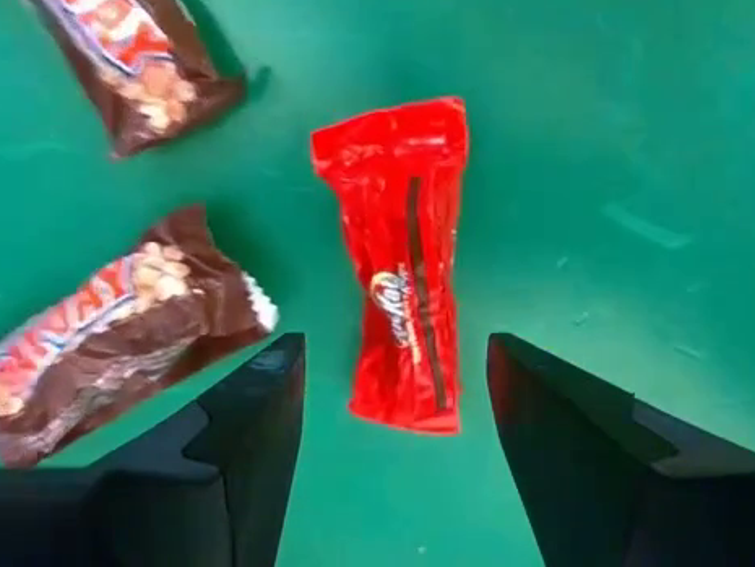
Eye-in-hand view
Measure how far the red candy bar @ (405, 283) sits above or below the gripper's centerline in the wrist view. (Unit: metres)

0.010 m up

